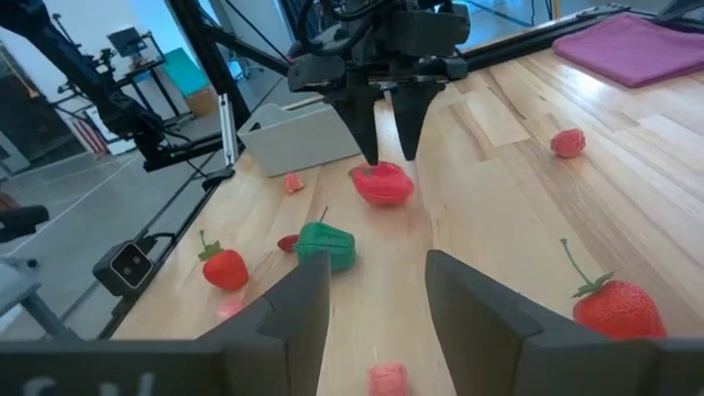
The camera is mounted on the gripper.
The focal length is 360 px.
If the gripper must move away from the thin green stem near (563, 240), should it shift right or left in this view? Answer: left
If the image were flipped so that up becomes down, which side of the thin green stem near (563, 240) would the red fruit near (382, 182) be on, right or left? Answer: left
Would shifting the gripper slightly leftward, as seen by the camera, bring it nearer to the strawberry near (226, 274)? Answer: yes
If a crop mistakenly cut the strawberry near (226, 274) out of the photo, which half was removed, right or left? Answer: left
